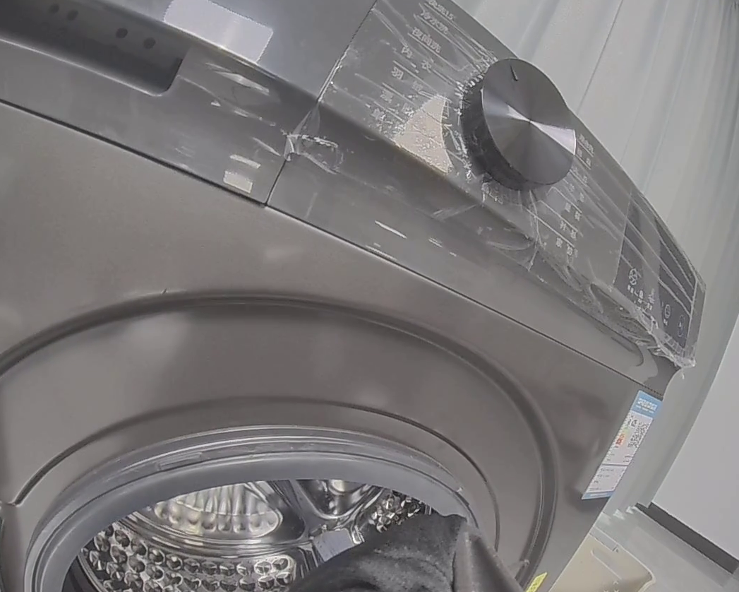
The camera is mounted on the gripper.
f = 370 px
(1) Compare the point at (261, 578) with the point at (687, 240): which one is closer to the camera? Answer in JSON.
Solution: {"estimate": "point at (261, 578)"}
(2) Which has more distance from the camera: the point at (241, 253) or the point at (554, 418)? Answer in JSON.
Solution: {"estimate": "point at (554, 418)"}
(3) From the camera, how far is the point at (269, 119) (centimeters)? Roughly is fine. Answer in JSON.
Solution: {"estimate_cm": 12}
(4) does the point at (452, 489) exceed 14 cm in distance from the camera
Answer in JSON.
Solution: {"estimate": true}
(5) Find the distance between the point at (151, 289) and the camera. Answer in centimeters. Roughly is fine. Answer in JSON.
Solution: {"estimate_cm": 13}
